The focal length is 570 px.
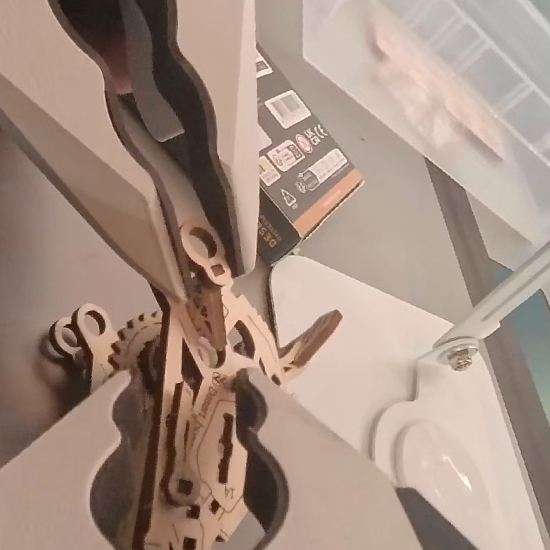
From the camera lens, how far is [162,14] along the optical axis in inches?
5.59

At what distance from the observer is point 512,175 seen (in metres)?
0.507

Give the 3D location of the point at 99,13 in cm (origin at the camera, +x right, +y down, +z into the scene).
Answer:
(-5.0, -6.5, 17.4)

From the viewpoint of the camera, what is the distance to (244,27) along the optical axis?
5.74 inches

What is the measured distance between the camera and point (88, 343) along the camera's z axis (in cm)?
16.9

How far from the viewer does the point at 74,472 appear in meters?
0.087

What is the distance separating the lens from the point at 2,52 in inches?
4.89

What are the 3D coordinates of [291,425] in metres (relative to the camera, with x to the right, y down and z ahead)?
(0.003, 0.030, 0.107)

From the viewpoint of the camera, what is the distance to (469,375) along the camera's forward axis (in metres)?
0.342

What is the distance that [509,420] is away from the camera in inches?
13.90

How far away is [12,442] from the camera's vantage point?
150 millimetres

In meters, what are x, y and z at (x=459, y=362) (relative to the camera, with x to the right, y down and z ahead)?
(0.090, 0.050, 0.300)
